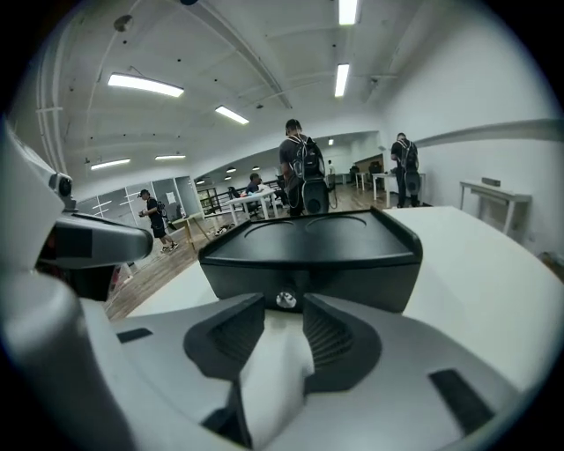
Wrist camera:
**What's the depth of the spot at pixel [221, 189] in this frame (feet)?**
16.8 feet

**depth of the spot at pixel [394, 288]
Give it in feet.**
0.3 feet

**Say how much deeper the spot at pixel [253, 183] sits than the spot at pixel [263, 351]. Give it in feet.**
9.7 feet

**How far off is the spot at pixel [233, 242] from whoever took this picture (feet)?**
0.6 feet

